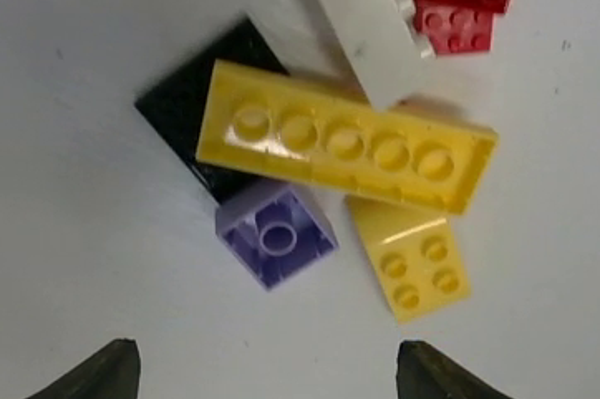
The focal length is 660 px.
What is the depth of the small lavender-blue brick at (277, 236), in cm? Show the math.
Real size ≈ 3.4 cm
Endpoints: (248, 188), (298, 270)
Size in the image = √((298 − 248)² + (270 − 188)²) = 96 px
Distance from the camera = focal length × real size / size in the image = 660 × 3.4 / 96 = 23.4 cm
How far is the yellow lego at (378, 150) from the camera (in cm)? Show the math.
Real size ≈ 9.4 cm
Endpoints: (206, 110), (480, 175)
Size in the image = √((480 − 206)² + (175 − 110)²) = 282 px
Distance from the camera = focal length × real size / size in the image = 660 × 9.4 / 282 = 22.0 cm
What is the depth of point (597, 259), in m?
0.274
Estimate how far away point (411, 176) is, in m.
0.224
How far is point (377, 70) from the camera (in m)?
0.189
